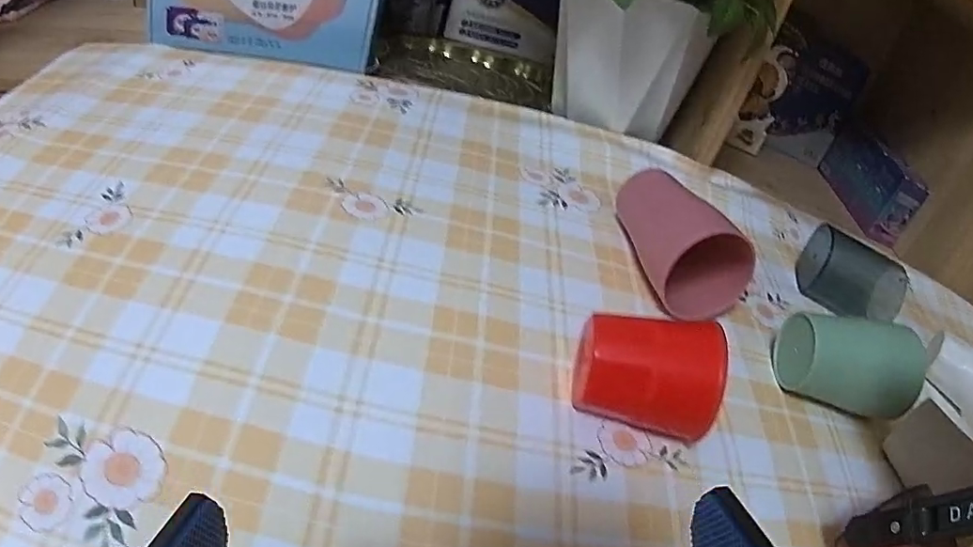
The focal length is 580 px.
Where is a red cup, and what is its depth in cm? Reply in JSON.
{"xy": [655, 376], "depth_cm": 25.8}
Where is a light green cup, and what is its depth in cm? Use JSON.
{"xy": [863, 367], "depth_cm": 30.9}
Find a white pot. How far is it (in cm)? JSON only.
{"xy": [624, 70], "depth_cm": 48.8}
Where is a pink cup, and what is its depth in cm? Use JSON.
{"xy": [702, 270], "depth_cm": 38.4}
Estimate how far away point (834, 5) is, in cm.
64.8
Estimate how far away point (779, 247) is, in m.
0.494
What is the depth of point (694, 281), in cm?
38.6
